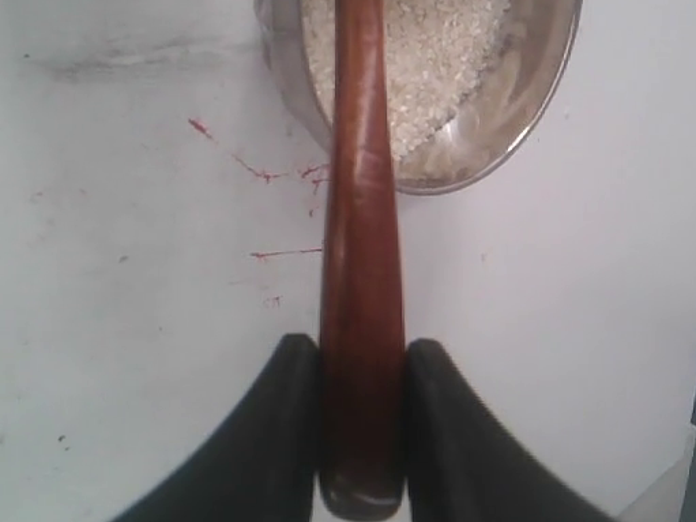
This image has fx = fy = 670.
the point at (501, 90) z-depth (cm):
29
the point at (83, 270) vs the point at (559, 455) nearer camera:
point at (83, 270)
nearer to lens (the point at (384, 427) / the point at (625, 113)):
point at (384, 427)
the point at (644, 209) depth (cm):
50
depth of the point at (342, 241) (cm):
11
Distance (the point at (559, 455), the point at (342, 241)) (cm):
47
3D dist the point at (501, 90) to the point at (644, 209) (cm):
26
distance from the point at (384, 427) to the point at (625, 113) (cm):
41
